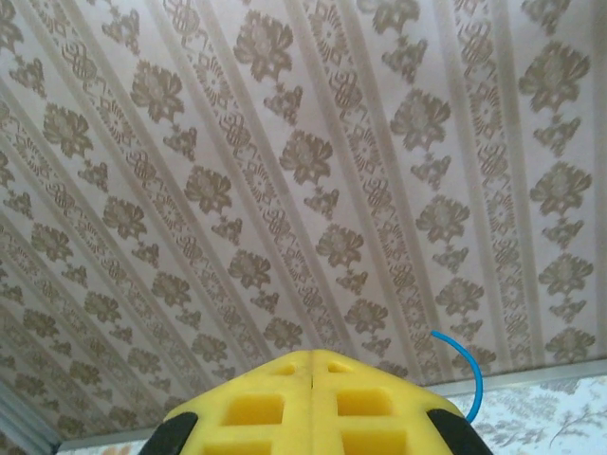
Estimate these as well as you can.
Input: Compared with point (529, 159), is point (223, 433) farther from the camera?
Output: No.
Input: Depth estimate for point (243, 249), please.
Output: Its depth is about 53.9 centimetres.
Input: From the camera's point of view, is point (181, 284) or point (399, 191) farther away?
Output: Point (181, 284) is more distant.
